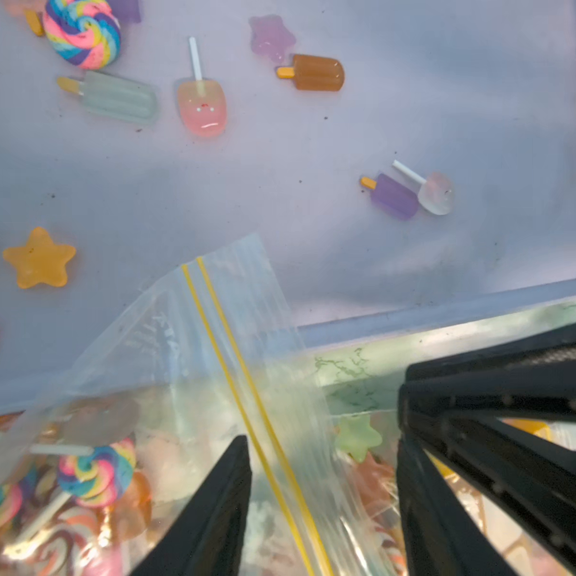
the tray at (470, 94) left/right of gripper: right
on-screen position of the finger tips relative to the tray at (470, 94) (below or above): below
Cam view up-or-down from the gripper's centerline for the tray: up
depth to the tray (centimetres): 19.6
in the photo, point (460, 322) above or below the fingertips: above
